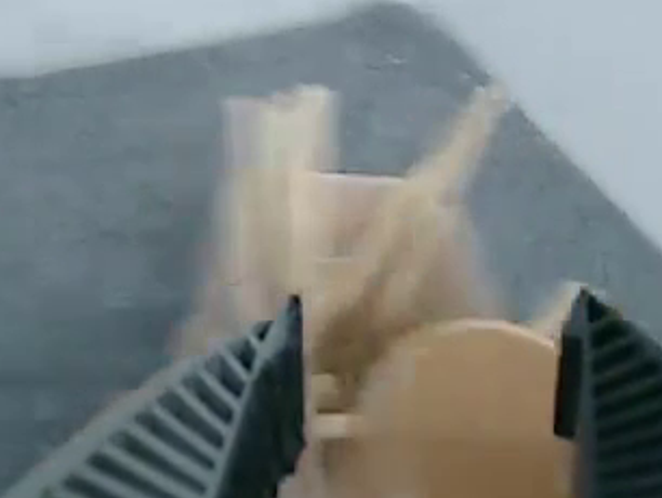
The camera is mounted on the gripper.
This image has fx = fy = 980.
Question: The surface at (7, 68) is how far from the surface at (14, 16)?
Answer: 3.0 centimeters

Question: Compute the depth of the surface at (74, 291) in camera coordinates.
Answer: 41.0 centimeters

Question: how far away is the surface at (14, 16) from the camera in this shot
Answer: 46.7 centimeters

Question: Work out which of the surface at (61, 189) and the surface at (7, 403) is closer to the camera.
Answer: the surface at (7, 403)

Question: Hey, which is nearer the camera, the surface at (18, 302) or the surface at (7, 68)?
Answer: the surface at (18, 302)

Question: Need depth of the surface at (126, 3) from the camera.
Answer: 50.0 centimeters

